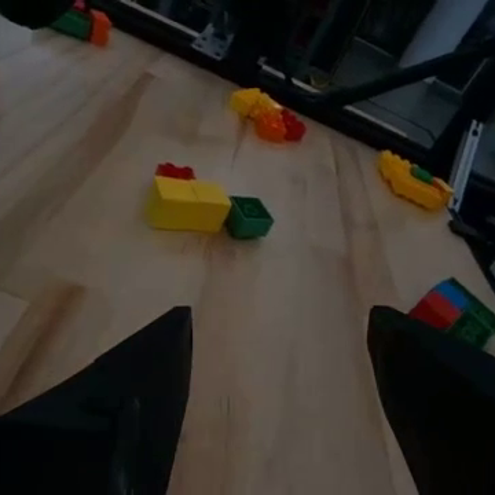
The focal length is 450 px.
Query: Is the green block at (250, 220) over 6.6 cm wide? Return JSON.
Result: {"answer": false}
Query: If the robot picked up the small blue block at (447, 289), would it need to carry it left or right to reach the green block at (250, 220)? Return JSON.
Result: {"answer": "left"}
